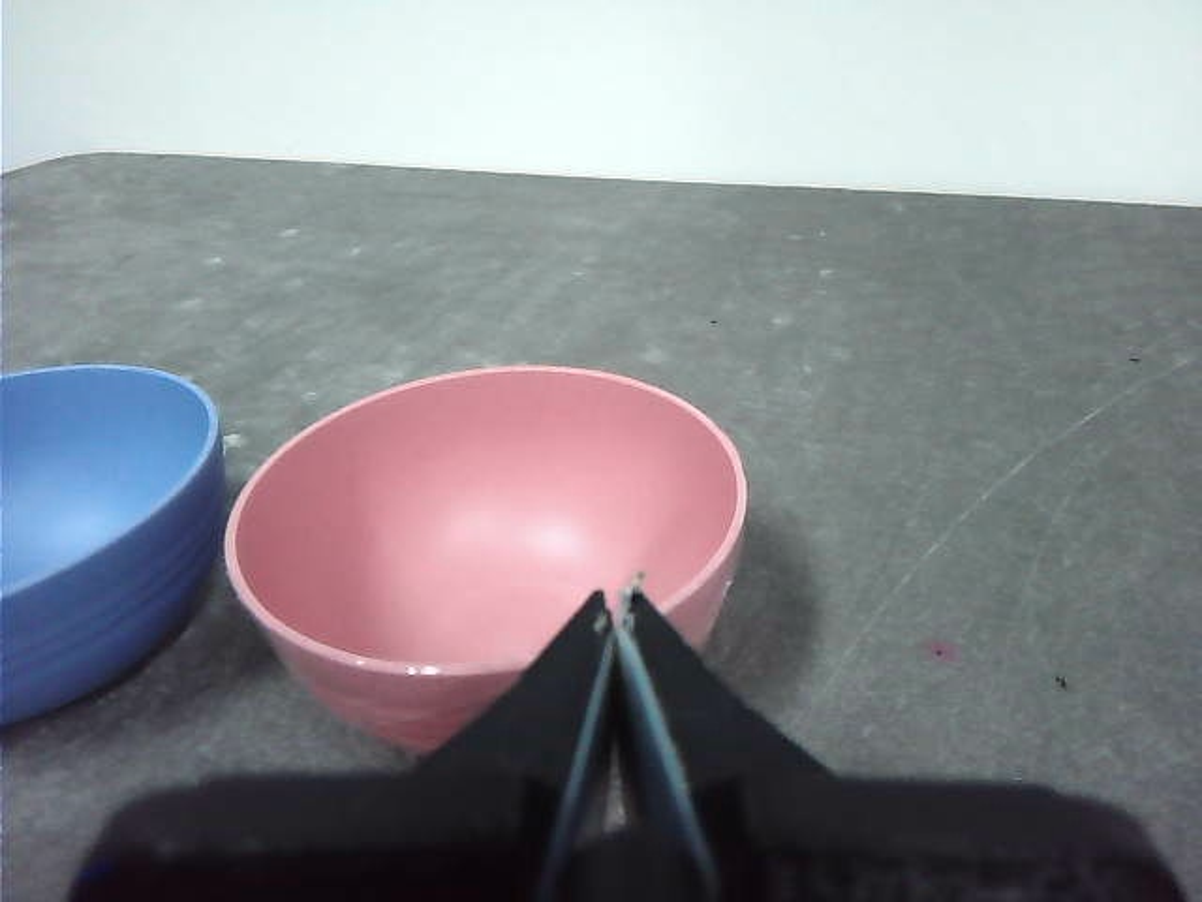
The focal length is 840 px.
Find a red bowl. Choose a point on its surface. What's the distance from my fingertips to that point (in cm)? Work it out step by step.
Where the fingertips would meet: at (615, 611), depth: about 13.4 cm
Red bowl: at (423, 536), depth: about 31.1 cm
Forward = object depth - fingertip depth = 31.1 - 13.4 = 17.7 cm
Right of the fingertips: about -7.1 cm
Down from the fingertips: about 0.7 cm
Straight-line distance = sqrt(forward^2 + right^2 + down^2) = sqrt(17.7^2 + (-7.1)^2 + 0.7^2) = 19.1 cm
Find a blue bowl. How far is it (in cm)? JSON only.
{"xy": [115, 470], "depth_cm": 33.5}
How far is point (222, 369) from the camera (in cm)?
48.4
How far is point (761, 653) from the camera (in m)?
0.29
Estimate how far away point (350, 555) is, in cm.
28.9
